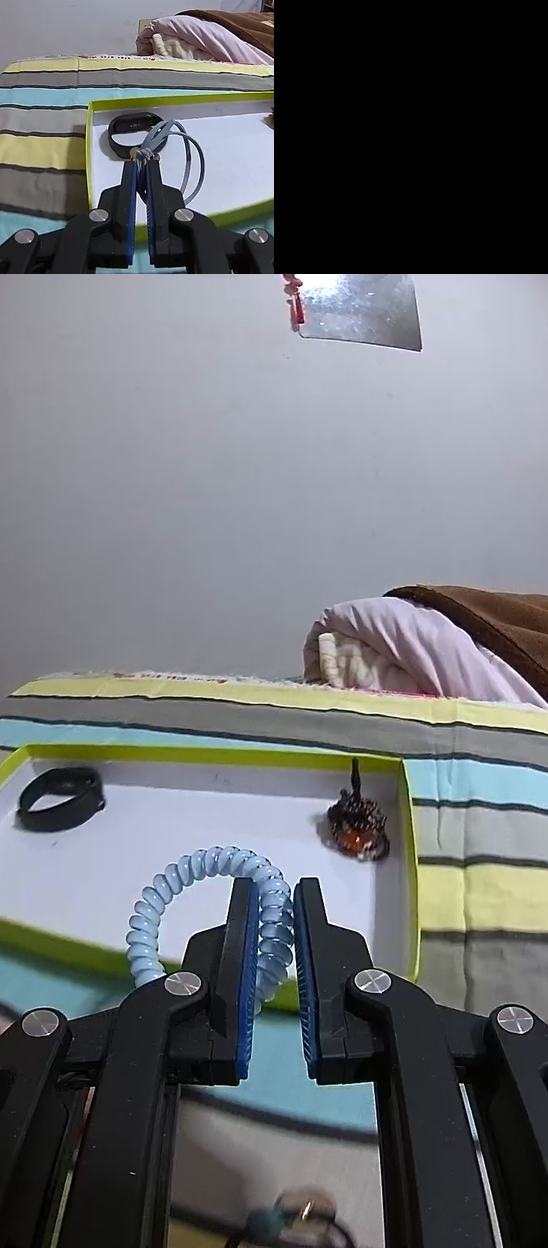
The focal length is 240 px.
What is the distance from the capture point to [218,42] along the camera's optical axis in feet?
1.878

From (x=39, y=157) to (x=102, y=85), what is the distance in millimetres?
155

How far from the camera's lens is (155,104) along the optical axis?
27.2cm

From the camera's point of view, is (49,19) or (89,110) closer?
(89,110)

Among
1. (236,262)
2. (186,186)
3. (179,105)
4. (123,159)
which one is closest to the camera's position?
(236,262)

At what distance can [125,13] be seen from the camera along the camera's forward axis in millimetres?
1255

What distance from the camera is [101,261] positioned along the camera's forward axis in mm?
68

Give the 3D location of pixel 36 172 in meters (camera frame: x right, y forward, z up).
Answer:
(-0.096, 0.217, -0.037)

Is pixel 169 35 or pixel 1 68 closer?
pixel 169 35

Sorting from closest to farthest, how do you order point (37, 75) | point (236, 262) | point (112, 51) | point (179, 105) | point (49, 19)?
point (236, 262) → point (179, 105) → point (37, 75) → point (49, 19) → point (112, 51)

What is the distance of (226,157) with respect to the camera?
24.4cm

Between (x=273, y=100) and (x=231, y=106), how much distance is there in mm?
72

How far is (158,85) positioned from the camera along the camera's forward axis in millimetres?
348

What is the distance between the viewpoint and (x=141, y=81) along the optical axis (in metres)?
0.353

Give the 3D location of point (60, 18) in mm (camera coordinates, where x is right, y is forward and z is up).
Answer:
(-398, 1073, 592)

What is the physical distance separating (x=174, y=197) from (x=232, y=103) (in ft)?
0.767

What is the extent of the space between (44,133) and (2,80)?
0.165m

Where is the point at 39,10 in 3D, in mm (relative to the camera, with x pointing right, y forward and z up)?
(-482, 986, 602)

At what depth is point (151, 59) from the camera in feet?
1.360

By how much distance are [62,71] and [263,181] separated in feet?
1.072

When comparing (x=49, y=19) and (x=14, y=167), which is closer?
(x=14, y=167)

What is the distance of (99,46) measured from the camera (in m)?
1.300

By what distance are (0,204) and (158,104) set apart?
197mm
